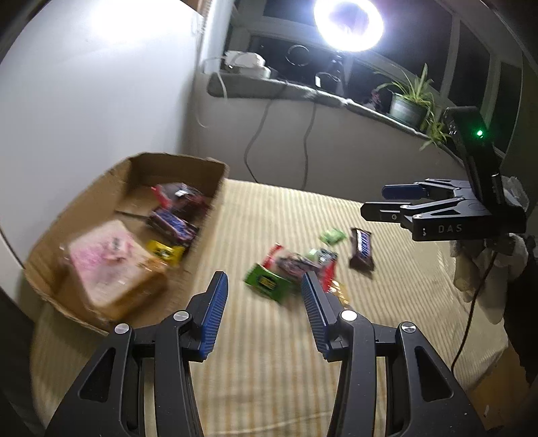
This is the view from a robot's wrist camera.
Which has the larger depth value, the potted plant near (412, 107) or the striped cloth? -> the potted plant
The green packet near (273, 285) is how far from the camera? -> 209 mm
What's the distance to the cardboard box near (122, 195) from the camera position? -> 261 mm
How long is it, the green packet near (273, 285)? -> 45 mm
